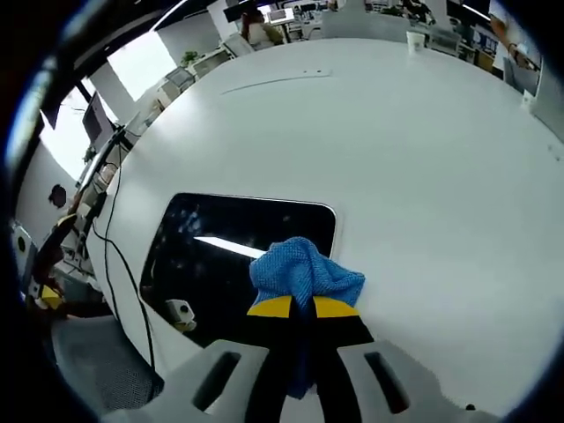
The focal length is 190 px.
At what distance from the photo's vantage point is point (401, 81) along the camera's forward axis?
0.257m

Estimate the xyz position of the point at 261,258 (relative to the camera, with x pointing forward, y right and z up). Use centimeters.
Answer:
(12.0, -2.1, -3.0)

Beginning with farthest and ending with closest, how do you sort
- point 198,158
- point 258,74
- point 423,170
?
point 258,74 → point 198,158 → point 423,170

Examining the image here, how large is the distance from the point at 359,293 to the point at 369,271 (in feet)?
0.062

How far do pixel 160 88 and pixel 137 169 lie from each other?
4.193m

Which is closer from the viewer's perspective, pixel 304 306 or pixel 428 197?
pixel 304 306

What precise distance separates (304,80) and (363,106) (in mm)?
173

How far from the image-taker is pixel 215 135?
0.942 feet

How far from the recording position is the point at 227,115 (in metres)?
0.315

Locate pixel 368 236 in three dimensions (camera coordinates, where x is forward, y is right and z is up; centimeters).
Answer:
(14.3, 6.3, -1.9)

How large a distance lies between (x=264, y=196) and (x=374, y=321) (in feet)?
0.503

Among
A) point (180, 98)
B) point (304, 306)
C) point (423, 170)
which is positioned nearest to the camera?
point (304, 306)

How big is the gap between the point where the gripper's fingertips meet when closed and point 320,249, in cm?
3.3

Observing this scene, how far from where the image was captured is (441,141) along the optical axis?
16.8cm

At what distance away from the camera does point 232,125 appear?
0.287m

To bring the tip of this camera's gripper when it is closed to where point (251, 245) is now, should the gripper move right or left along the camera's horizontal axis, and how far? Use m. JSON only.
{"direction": "left", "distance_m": 0.048}

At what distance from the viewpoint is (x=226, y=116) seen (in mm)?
313

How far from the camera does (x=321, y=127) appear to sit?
0.223 m

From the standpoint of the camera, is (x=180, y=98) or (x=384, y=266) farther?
(x=180, y=98)

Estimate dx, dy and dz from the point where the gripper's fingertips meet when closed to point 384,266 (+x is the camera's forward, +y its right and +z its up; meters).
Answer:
(0.001, 0.061, 0.014)

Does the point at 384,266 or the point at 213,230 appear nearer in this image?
the point at 384,266

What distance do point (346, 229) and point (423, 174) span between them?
4.21 inches

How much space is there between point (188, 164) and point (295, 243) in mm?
249

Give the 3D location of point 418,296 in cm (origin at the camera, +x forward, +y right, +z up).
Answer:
(10.9, 9.8, -6.4)

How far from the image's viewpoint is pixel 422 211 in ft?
0.455

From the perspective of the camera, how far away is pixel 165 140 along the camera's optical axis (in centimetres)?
37.0

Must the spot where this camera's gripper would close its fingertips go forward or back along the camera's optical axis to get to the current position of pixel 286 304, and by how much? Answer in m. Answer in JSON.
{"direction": "back", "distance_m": 0.036}
